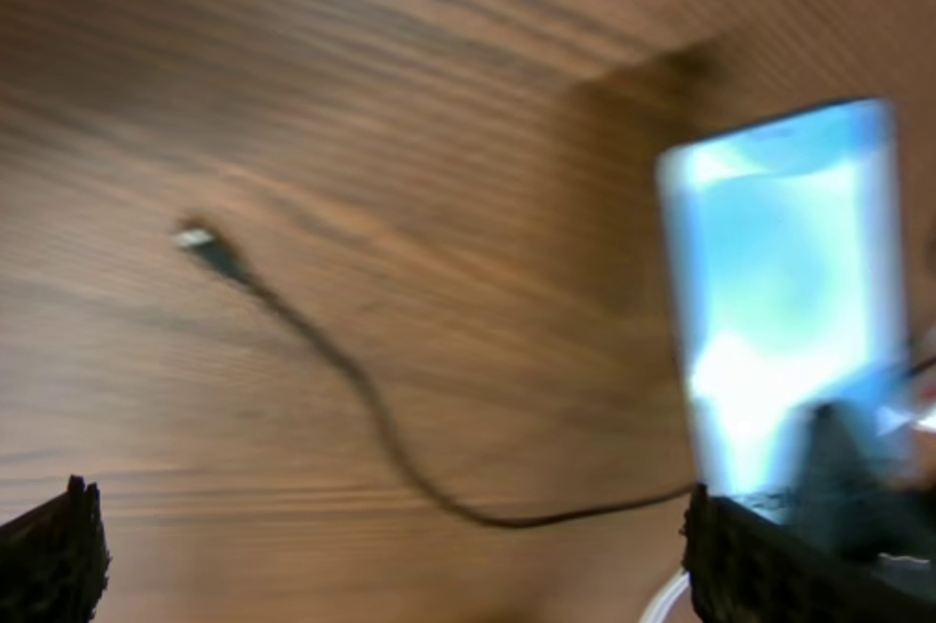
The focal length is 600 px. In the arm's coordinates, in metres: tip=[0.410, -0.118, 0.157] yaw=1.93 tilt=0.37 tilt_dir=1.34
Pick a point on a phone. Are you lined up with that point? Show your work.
Phone: pixel (777, 188)
Spot straight below the gripper: (259, 139)
Offset right in the picture ≈ 0.162 m
Offset up in the picture ≈ -0.005 m
Picture right, in the arm's axes = (cos(yaw), sin(yaw)) = (cos(1.93), sin(1.93)) = (-0.352, 0.936)
Picture up, in the arm's axes = (-sin(yaw), cos(yaw)) = (-0.936, -0.352)
Move = offset right * picture right + offset up * picture up = 0.162 * (-0.352, 0.936) + (-0.005) * (-0.936, -0.352) = (-0.052, 0.153) m
New position = tip + move = (0.410, -0.118) + (-0.052, 0.153) = (0.358, 0.035) m
Length of the move = sqrt((-0.052)^2 + 0.153^2) = 0.162 m
Lined up (within 0.02 m)? 0.162 >= 0.02, so no
